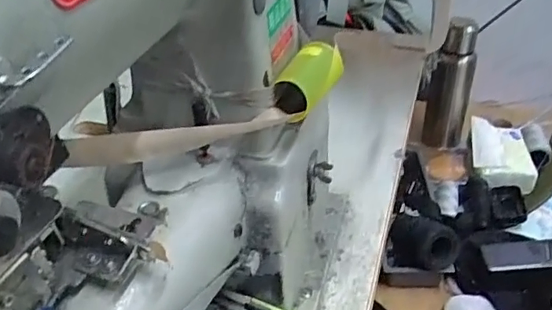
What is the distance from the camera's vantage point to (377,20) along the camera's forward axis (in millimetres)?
1337

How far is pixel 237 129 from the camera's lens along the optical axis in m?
0.40

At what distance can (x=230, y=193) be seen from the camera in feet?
1.39

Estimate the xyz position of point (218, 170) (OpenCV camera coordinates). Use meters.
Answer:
(-0.046, 0.012, 0.418)

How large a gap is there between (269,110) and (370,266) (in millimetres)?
236

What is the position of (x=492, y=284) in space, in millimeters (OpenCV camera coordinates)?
(325, 194, 793)

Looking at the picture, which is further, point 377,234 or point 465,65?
point 465,65

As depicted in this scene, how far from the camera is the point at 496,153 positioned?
3.299ft

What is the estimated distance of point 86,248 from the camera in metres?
0.34

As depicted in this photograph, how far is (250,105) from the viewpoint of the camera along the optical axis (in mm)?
415

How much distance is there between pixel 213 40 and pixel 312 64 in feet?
0.29

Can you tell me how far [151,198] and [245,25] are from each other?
0.476 feet

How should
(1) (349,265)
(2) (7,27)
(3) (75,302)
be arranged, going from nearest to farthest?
(2) (7,27) → (3) (75,302) → (1) (349,265)

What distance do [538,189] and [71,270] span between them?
88.8cm

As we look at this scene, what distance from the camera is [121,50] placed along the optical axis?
0.965 ft

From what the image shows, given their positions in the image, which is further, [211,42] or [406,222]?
[406,222]

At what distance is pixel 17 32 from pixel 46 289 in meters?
0.18

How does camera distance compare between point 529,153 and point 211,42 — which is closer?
point 211,42

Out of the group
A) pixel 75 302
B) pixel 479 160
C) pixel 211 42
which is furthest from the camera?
pixel 479 160

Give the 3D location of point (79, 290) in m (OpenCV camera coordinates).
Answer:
(-0.121, 0.084, 0.326)

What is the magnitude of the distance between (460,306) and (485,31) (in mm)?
662

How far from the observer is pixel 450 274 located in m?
0.81

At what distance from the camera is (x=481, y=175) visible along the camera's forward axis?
0.98m
